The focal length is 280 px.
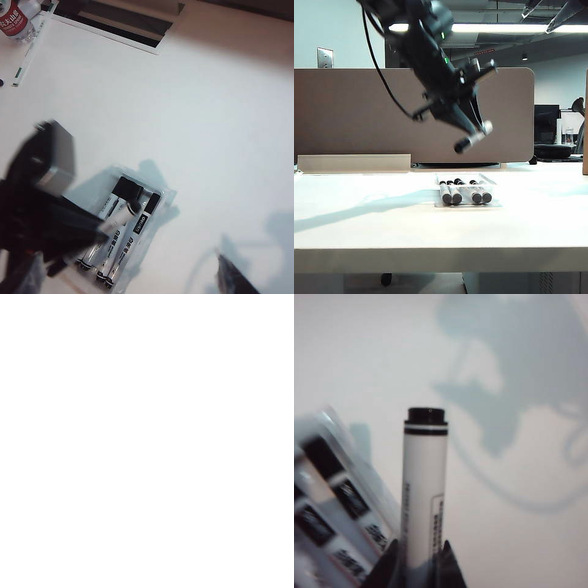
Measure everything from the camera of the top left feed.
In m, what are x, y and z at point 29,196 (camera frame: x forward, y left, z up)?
(0.268, 0.112, -0.047)

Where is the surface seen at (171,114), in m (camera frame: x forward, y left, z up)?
(0.487, -0.043, 0.057)

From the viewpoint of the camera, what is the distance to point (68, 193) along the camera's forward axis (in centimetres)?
47.8

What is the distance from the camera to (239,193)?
0.40 metres

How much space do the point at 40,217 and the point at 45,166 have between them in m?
0.07

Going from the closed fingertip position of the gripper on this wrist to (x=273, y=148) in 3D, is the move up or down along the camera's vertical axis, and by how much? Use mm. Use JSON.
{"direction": "up", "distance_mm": 35}

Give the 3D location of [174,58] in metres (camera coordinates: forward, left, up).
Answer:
(0.536, -0.054, 0.171)

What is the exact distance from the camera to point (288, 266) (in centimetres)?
35.1

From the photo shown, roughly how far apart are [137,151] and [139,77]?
0.512 feet

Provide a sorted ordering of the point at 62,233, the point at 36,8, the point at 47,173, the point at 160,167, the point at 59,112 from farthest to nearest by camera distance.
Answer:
the point at 36,8
the point at 59,112
the point at 160,167
the point at 62,233
the point at 47,173

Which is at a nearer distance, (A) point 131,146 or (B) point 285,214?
(B) point 285,214

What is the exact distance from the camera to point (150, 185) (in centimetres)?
43.2

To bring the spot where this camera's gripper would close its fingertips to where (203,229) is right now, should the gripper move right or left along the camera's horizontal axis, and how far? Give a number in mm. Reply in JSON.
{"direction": "right", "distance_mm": 87}

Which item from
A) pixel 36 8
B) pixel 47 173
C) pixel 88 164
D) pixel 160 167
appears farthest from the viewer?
pixel 36 8

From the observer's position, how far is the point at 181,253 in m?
0.39

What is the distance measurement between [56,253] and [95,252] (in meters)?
0.14

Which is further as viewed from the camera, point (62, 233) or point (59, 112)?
point (59, 112)

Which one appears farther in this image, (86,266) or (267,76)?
(267,76)

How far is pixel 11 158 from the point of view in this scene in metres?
0.54

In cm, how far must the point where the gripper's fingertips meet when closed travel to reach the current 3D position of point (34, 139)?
17.3

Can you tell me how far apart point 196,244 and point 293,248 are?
124 mm

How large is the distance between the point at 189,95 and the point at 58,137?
12.37 inches

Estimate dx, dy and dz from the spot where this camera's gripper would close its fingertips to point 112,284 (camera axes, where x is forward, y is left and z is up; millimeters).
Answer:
(289, 41, -151)

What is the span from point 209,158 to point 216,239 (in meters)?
0.12

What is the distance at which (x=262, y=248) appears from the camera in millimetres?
367

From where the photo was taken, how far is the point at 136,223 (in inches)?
16.34

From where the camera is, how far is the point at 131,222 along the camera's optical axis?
41.8 cm
